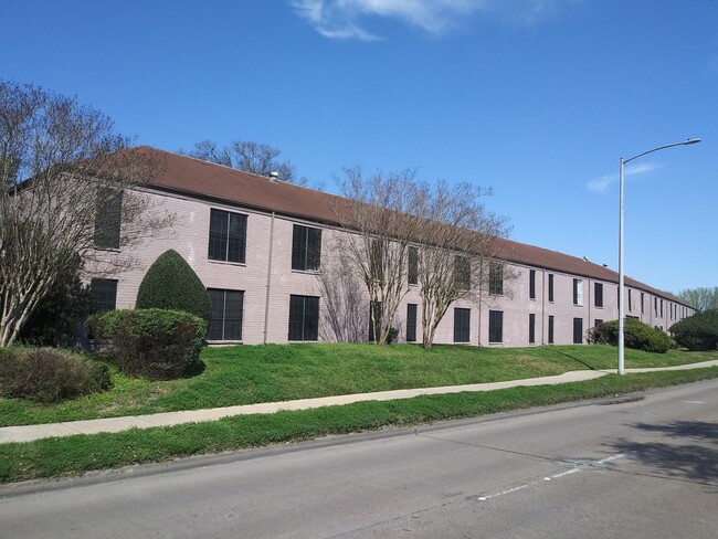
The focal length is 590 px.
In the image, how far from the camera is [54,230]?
43.0 ft

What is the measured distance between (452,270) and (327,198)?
7.66 m

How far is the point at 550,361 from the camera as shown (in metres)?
25.6

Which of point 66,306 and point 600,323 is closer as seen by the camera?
point 66,306

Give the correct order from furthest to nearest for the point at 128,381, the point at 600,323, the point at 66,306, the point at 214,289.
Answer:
1. the point at 600,323
2. the point at 214,289
3. the point at 66,306
4. the point at 128,381

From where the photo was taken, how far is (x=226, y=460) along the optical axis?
8.57 metres

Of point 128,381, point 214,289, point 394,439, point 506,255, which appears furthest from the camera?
point 506,255

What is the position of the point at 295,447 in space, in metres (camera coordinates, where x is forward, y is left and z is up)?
(9.51, 1.03, -2.88)

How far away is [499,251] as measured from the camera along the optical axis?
25.9 meters

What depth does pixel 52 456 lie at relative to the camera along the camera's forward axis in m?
7.56

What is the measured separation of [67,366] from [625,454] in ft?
32.2

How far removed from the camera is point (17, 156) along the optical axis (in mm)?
12758

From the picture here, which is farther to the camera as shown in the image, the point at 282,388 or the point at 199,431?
the point at 282,388

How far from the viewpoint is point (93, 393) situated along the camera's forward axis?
37.3 ft

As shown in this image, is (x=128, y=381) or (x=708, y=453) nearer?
(x=708, y=453)

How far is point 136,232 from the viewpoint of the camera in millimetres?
16594

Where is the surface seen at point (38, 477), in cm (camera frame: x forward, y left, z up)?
(708, 386, -250)

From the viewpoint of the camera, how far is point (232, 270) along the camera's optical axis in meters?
22.4

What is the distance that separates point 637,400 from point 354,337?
41.4 ft

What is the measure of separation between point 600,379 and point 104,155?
17463 millimetres

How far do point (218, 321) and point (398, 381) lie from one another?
8.31 meters

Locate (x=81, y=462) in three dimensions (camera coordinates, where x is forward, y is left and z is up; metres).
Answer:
(7.49, 3.53, -2.45)

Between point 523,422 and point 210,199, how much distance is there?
1412 cm
